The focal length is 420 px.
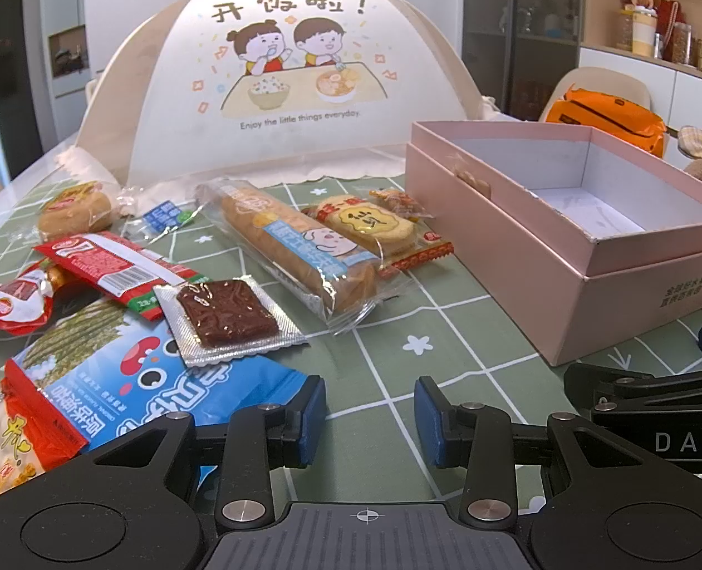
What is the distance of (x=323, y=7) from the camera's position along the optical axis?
0.39 metres

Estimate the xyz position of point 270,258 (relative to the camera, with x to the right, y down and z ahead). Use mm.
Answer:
(-45, -15, 229)

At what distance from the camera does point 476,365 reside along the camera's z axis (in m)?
0.18

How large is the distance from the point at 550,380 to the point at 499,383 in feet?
0.09

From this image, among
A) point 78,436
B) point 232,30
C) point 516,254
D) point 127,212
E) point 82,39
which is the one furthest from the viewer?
point 82,39

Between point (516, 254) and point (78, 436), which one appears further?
point (516, 254)

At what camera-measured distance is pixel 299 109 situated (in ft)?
1.26

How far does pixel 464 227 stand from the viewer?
0.24 m

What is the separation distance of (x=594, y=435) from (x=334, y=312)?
133 mm

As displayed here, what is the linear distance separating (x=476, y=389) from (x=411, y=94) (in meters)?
0.34

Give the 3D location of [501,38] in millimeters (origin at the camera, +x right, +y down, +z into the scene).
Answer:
(657, -1103, 1532)

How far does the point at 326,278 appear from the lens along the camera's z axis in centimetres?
19.5

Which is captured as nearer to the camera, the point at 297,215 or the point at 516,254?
the point at 516,254

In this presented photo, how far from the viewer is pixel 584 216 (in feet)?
1.03

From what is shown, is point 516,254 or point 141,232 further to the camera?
point 141,232

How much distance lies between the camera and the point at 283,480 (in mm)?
138

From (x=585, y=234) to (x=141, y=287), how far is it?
21.7 centimetres

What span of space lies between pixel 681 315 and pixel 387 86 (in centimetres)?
34.7

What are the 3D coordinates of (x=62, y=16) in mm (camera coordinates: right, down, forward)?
(-2769, -2547, 2605)

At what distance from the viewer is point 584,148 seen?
345 mm

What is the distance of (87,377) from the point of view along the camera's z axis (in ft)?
0.51

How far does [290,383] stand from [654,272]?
0.18 metres

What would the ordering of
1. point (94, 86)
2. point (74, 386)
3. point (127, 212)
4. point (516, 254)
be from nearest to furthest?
1. point (74, 386)
2. point (516, 254)
3. point (127, 212)
4. point (94, 86)
